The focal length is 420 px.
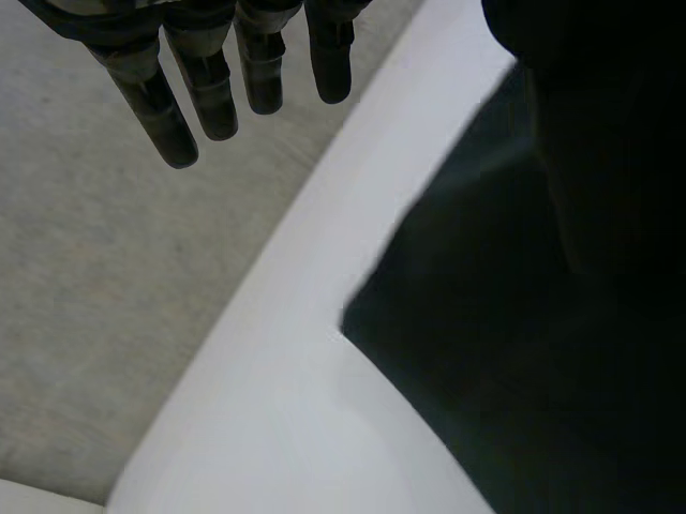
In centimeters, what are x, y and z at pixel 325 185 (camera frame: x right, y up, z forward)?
(-2.5, 10.1, 56.7)

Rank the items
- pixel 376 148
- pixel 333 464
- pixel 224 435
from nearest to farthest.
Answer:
pixel 333 464, pixel 224 435, pixel 376 148

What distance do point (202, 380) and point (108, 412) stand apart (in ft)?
0.553

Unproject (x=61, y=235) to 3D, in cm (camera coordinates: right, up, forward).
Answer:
(-35.3, 3.2, 52.1)

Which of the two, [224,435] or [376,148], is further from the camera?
[376,148]

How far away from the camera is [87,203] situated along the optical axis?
1.728 ft

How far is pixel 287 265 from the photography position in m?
0.517

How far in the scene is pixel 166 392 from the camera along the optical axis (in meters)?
0.599

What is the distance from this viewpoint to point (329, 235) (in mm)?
477

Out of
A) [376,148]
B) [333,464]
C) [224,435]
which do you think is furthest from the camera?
[376,148]

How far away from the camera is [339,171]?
21.88 inches

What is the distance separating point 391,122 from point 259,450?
0.397 metres

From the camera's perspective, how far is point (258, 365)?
0.417 m

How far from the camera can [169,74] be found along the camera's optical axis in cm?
54.1

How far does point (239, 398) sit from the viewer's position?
1.338 feet

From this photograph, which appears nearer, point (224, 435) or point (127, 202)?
point (224, 435)

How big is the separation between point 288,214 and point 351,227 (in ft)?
0.614

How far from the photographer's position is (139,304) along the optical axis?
569 mm

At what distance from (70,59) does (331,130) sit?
34.1 cm

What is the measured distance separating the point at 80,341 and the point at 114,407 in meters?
0.105

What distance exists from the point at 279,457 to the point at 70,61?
511 millimetres

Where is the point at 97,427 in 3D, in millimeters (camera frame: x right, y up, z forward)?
(-338, -230, 571)
